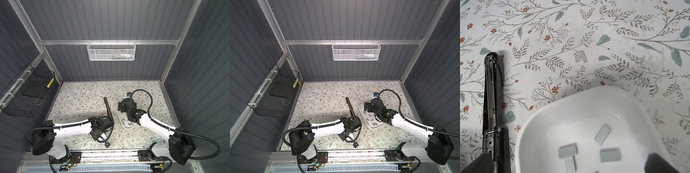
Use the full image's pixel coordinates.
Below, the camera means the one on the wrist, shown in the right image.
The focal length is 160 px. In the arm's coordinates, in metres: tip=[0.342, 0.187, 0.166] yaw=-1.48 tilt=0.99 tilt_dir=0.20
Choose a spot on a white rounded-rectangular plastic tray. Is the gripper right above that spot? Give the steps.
White rounded-rectangular plastic tray: pixel (584, 106)
Going straight down, the gripper lands at: (585, 165)
Offset right in the image ≈ 0.004 m
Offset up in the image ≈ 0.070 m
Image right, in the arm's axes = (cos(yaw), sin(yaw)) = (cos(-1.48), sin(-1.48)) = (0.091, -0.996)
Image up, in the arm's axes = (-sin(yaw), cos(yaw)) = (0.996, 0.091)
Move = offset right × image right + offset up × image up = 0.004 × (0.091, -0.996) + 0.070 × (0.996, 0.091) = (0.070, 0.002) m
Goal = tip + move = (0.342, 0.187) + (0.070, 0.002) = (0.412, 0.189) m
Length of the move = √(0.070² + 0.002²) = 0.070 m
Lined up (within 0.02 m)? 0.070 ≥ 0.02, so no
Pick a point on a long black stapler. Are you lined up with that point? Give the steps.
Long black stapler: pixel (491, 91)
Going straight down, the gripper lands at: (585, 165)
Offset right in the image ≈ -0.157 m
Offset up in the image ≈ 0.108 m
Image right, in the arm's axes = (cos(yaw), sin(yaw)) = (cos(-1.48), sin(-1.48)) = (0.091, -0.996)
Image up, in the arm's axes = (-sin(yaw), cos(yaw)) = (0.996, 0.091)
Move = offset right × image right + offset up × image up = -0.157 × (0.091, -0.996) + 0.108 × (0.996, 0.091) = (0.093, 0.166) m
Goal = tip + move = (0.342, 0.187) + (0.093, 0.166) = (0.435, 0.353) m
Length of the move = √(0.093² + 0.166²) = 0.190 m
Lined up (within 0.02 m)? 0.190 ≥ 0.02, so no
